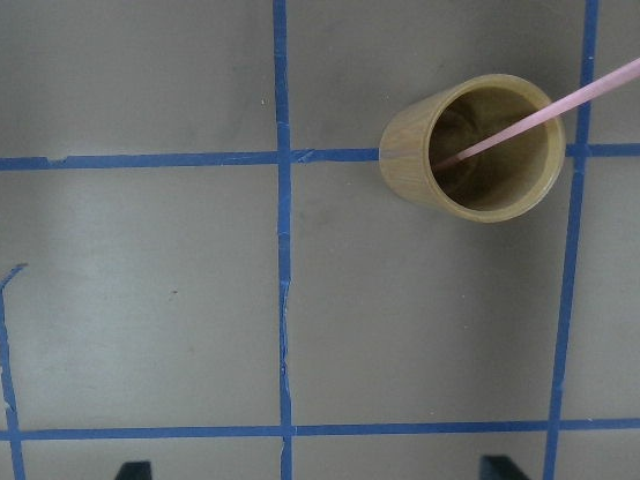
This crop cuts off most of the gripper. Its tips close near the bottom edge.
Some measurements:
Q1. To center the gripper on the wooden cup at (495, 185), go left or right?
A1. Right

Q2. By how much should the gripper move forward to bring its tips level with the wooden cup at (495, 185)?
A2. Roughly 23.3 cm

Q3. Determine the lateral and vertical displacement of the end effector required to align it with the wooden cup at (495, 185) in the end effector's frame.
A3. 14.5 cm right, 9.8 cm up

